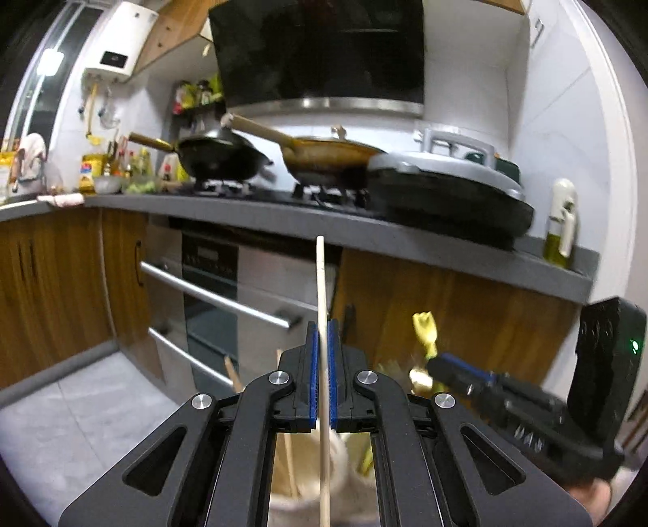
Prompt: When you look at this photo, can you tell me which of the two, point [522, 368] or point [429, 426], is positioned farther away from the camera that took it?
Response: Point [522, 368]

Prompt: How far off is point [522, 368] from point [531, 342]? Report lengths in cm. No need to be exact.
Response: 5 cm

Prompt: Please give distance of point [429, 426] from point [248, 66]. Report lengths in cm. No need to be exact.
Response: 123 cm

Prompt: What's the distance to point [322, 80] from the camera position? Report lengths in cm. No need to be exact.
Response: 77 cm

